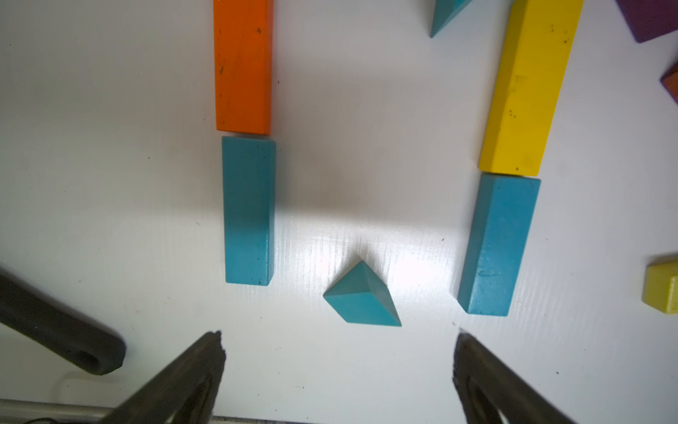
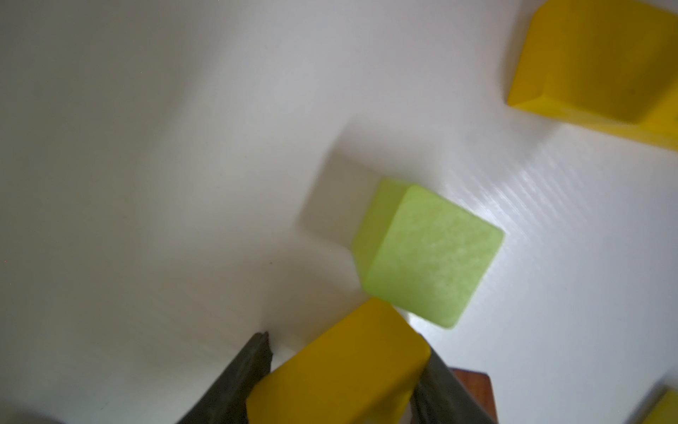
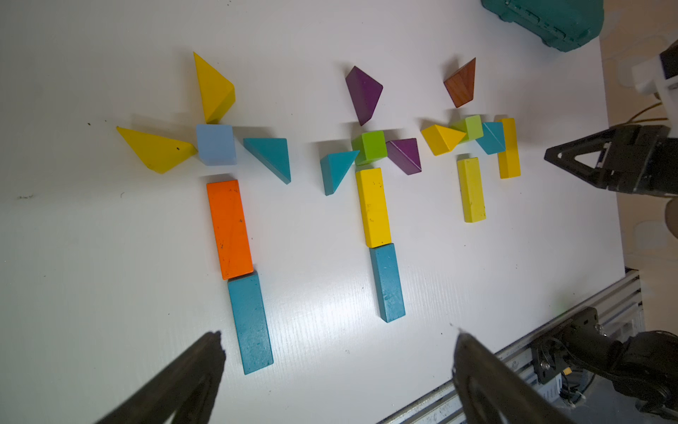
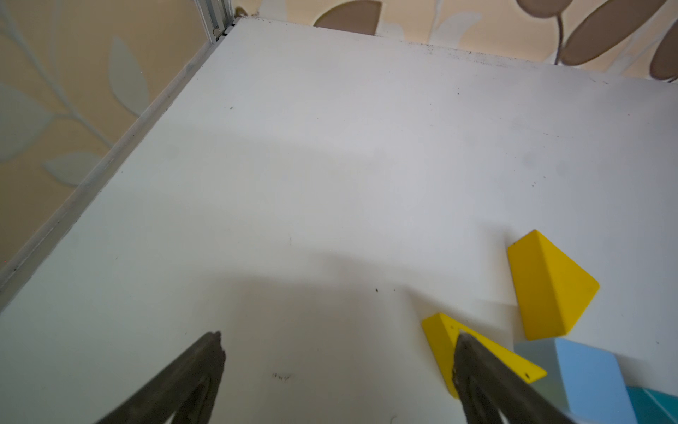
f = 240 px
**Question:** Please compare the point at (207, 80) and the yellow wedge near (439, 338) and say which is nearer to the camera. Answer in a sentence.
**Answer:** Depth-wise, of the point at (207, 80) and the yellow wedge near (439, 338), the nearer is the yellow wedge near (439, 338).

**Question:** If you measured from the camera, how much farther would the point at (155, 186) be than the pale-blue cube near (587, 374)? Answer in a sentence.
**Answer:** From the camera, the point at (155, 186) is more distant than the pale-blue cube near (587, 374) by 7.3 centimeters.

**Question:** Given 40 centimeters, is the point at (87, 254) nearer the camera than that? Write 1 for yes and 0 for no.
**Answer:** 1

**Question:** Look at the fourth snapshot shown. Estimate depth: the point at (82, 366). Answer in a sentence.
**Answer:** In camera coordinates, the point at (82, 366) has a depth of 12.6 centimeters.

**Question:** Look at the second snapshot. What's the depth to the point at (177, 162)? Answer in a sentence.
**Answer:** The scene depth at the point at (177, 162) is 7.9 centimeters.

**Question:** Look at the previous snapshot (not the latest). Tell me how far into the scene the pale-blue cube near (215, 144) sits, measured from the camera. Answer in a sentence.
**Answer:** The estimated depth of the pale-blue cube near (215, 144) from the camera is 21.5 centimeters.

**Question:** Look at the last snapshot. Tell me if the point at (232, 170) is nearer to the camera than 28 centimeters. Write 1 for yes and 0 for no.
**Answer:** 1

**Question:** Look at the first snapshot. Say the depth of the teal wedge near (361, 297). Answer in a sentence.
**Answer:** The scene depth at the teal wedge near (361, 297) is 14.2 centimeters.

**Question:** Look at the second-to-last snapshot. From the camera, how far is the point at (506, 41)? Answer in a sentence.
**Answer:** Relative to the camera, the point at (506, 41) sits at a depth of 39.9 centimeters.

